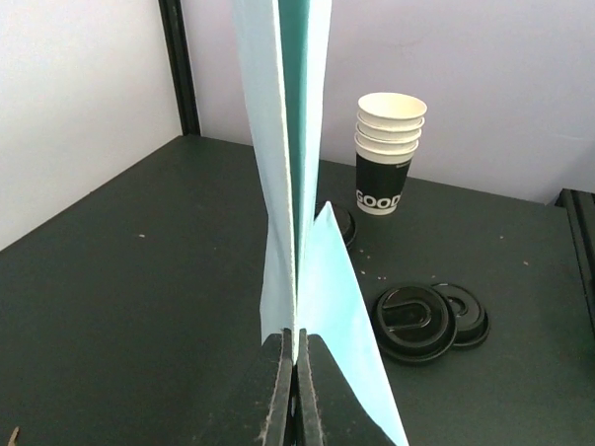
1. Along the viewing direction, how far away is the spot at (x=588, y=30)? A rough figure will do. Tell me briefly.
The range from the camera to the spot at (x=588, y=30) is 0.52 metres.
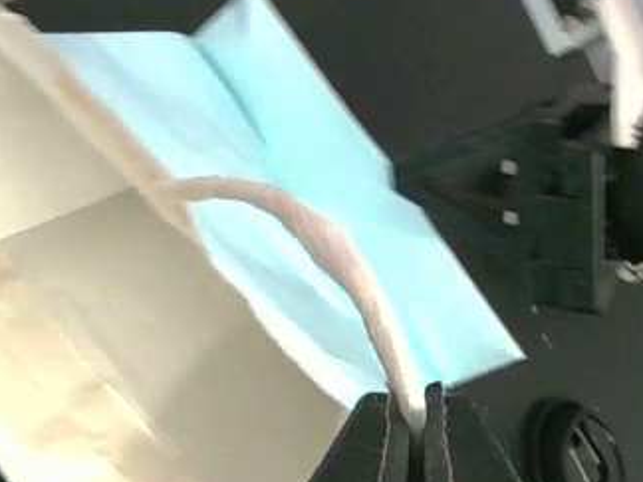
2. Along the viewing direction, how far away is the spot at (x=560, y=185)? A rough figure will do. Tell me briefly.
The range from the camera to the spot at (x=560, y=185) is 0.27 metres.
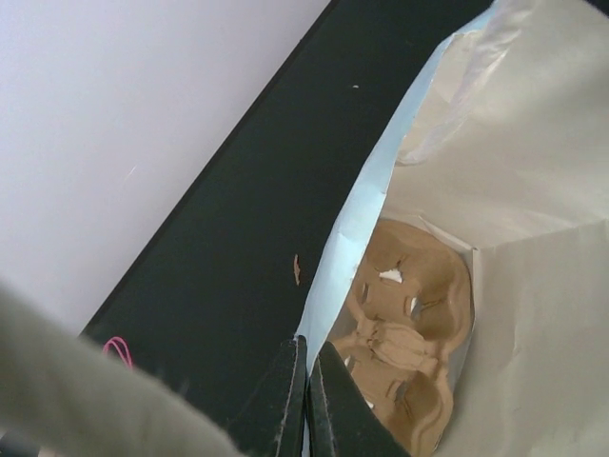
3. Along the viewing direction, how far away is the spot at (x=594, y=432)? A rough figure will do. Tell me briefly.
The range from the camera to the spot at (x=594, y=432) is 0.18 metres.
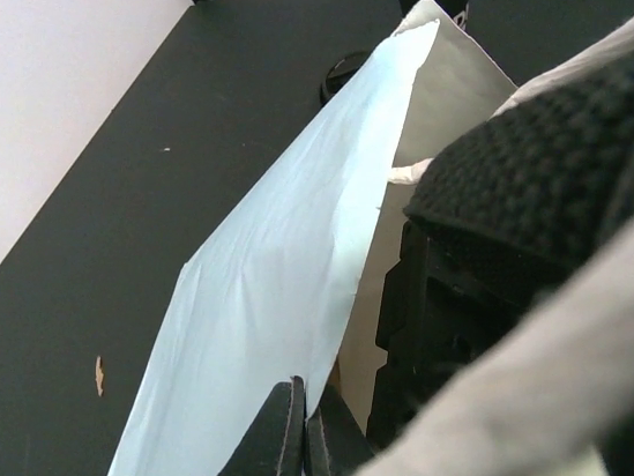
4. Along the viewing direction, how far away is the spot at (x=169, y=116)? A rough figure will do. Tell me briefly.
The range from the camera to the spot at (x=169, y=116) is 0.61 metres.
